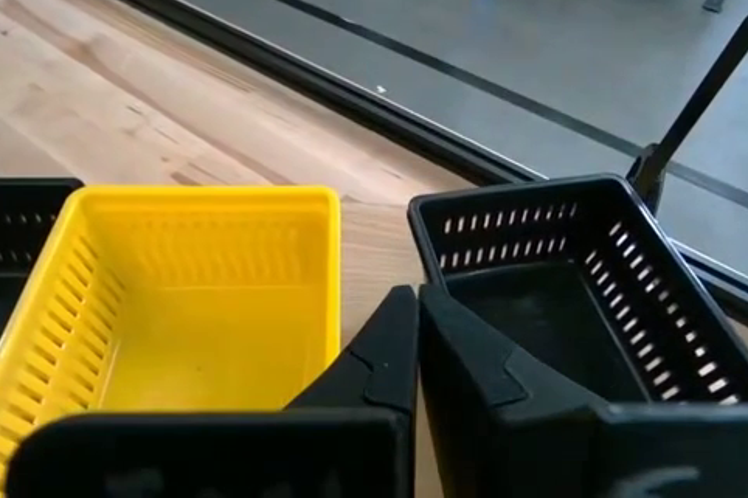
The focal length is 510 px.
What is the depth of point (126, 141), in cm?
41.2
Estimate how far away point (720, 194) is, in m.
1.659
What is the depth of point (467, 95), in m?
2.071
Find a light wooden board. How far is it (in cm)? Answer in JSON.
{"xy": [86, 95], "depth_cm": 44.8}
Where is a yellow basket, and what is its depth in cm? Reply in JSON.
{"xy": [174, 318], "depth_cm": 23.9}
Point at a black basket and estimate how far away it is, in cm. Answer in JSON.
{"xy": [547, 252], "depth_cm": 29.1}
